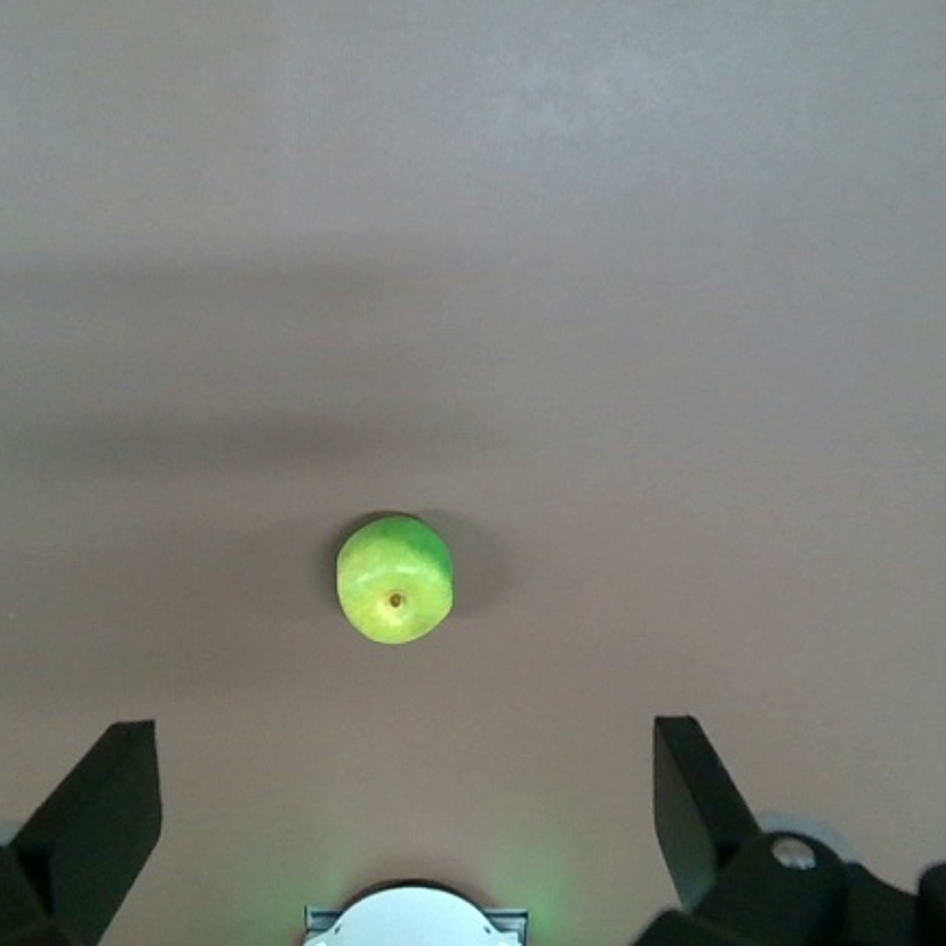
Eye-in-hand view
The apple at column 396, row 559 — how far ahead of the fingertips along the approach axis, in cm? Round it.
Roughly 37 centimeters.

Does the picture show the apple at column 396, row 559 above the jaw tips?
Yes.

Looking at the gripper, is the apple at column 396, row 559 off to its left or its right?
Left.

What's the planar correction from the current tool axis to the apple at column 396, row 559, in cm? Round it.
Left: 3 centimeters, down: 7 centimeters.

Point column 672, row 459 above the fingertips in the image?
Yes.

